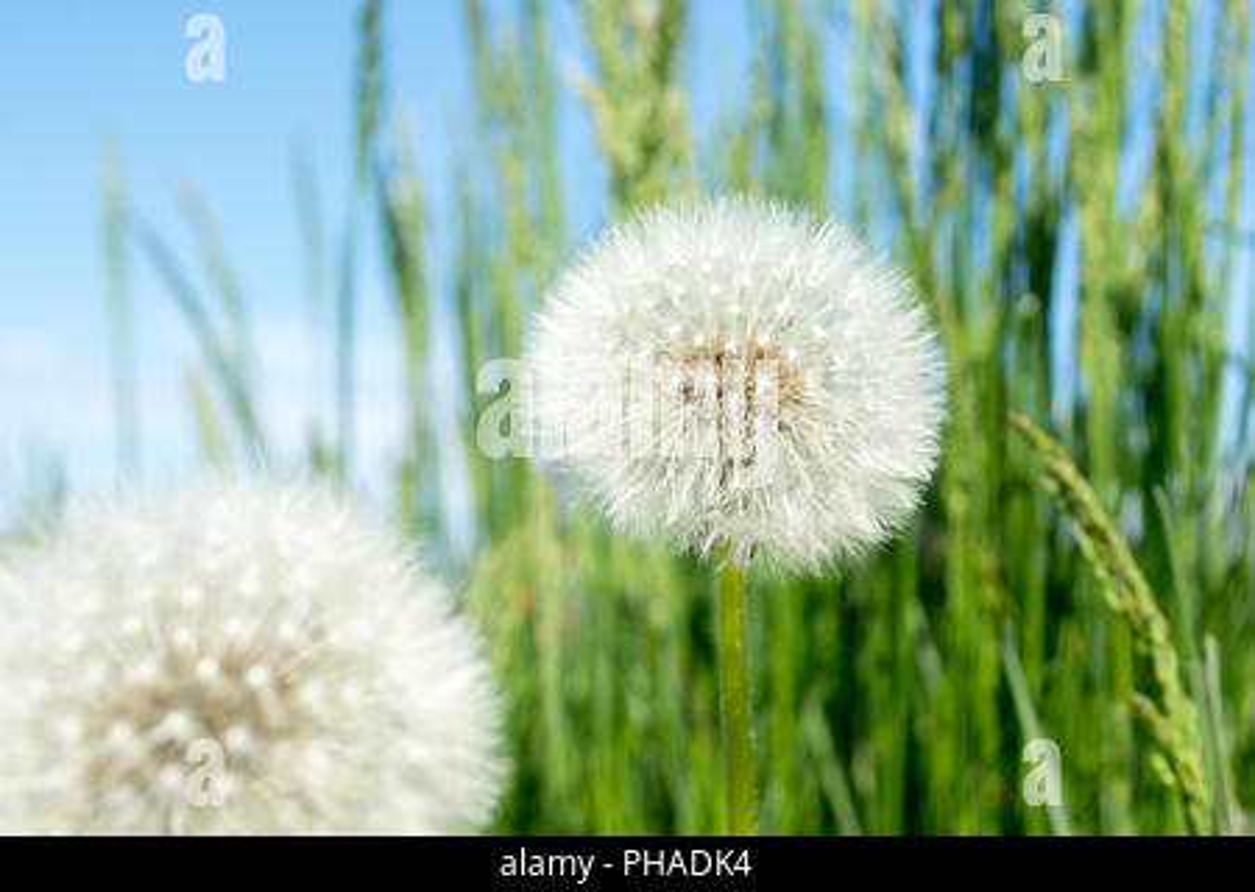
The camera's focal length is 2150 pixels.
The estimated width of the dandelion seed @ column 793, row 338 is 5 cm.
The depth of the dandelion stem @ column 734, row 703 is 24 cm.
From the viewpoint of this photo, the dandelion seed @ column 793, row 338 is 26 cm away.
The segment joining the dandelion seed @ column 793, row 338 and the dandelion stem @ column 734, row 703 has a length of 4 cm.
